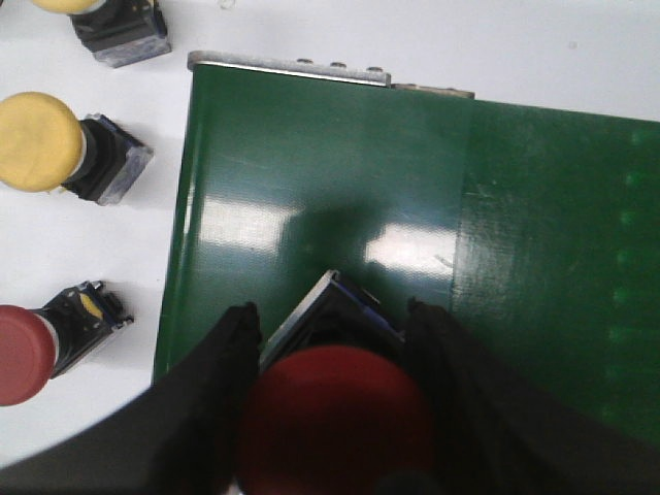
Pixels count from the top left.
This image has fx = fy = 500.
Of point (x=265, y=428) and point (x=493, y=460), which has the smaller depth?
Point (x=493, y=460).
how far is it point (x=552, y=86) to point (x=265, y=428)
Approx. 23.4 cm.
Can you estimate how far point (x=118, y=89) is from point (x=493, y=460)?
Approx. 25.7 cm.
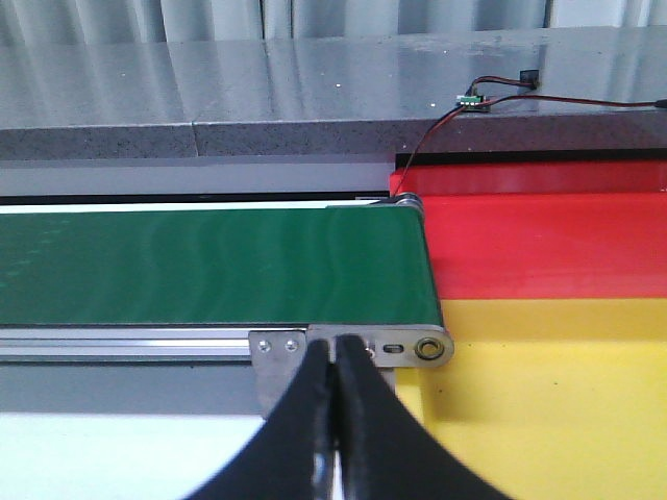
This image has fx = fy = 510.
Of point (x=289, y=153) and point (x=29, y=472), which has the smaller depth?
Point (x=29, y=472).
how far is it point (x=337, y=367) to point (x=289, y=153)
Approx. 48.8 cm.
Can you estimate how far point (x=326, y=255) is from point (x=504, y=213)?
Approx. 26.7 cm.
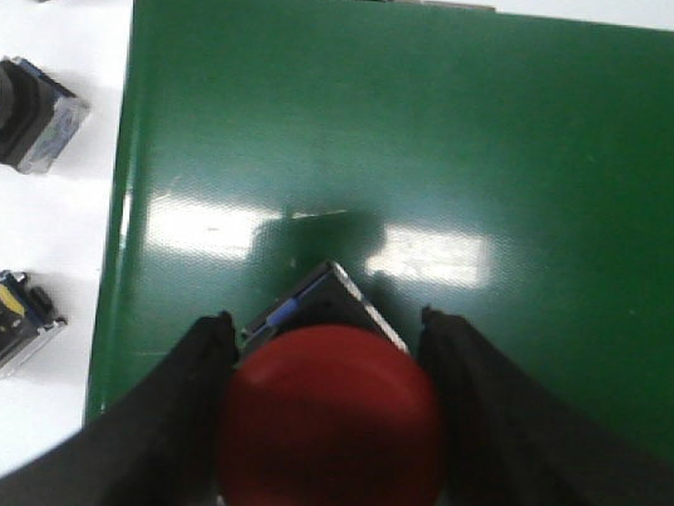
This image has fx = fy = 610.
Of point (x=393, y=217) and point (x=103, y=505), which has the smaller depth?
Point (x=103, y=505).
how far is it point (x=103, y=505) to point (x=486, y=43)
Approx. 16.4 cm.
Can you estimate how far point (x=502, y=84) is from point (x=409, y=467)?
Approx. 12.4 cm.
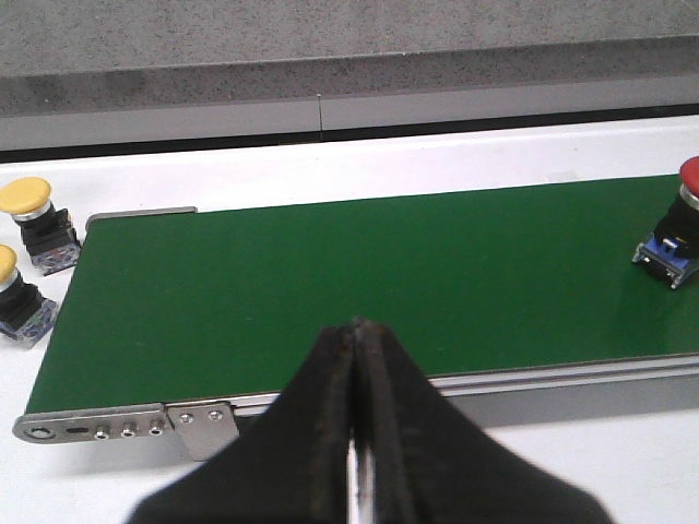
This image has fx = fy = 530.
Of point (x=431, y=463) and point (x=185, y=311), which has the smaller depth?
Point (x=431, y=463).
how far is it point (x=414, y=142) to point (x=679, y=147)
Approx. 26.1 cm.
Can you estimate how far point (x=556, y=295) is from point (x=431, y=463)?
Approx. 29.0 cm.
